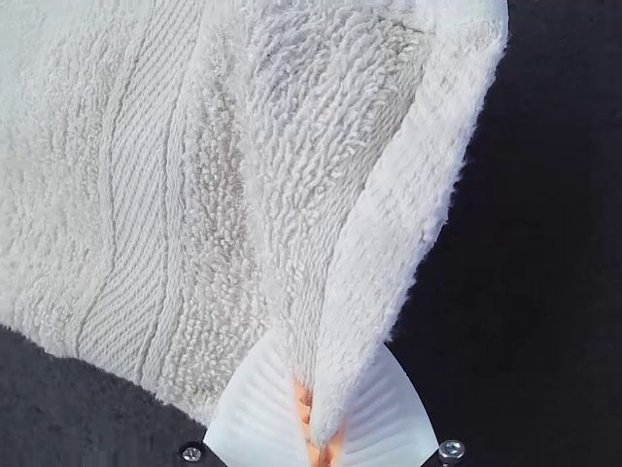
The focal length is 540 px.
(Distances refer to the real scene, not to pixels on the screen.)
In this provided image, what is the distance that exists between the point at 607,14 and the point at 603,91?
0.075 ft

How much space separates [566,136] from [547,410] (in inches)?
2.45

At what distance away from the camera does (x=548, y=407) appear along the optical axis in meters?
0.106

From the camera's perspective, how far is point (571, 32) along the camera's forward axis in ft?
0.349

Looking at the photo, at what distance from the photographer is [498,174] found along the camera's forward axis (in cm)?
11.3

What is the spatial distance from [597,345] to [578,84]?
6.0 centimetres

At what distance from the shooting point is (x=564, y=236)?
0.351 ft

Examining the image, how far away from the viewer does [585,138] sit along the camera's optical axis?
0.346ft

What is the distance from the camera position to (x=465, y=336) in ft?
0.375

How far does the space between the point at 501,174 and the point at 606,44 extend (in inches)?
1.80

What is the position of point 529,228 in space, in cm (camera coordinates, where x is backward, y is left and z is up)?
(-11.0, -4.6, 0.4)

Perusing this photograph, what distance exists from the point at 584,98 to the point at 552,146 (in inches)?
0.60

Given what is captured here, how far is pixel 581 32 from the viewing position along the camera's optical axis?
106 mm

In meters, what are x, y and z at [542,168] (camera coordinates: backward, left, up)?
(-0.109, -0.050, 0.017)

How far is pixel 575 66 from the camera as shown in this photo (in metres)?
0.106

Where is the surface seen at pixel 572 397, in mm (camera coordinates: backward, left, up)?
(-104, -58, -35)

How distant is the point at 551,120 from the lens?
109 mm
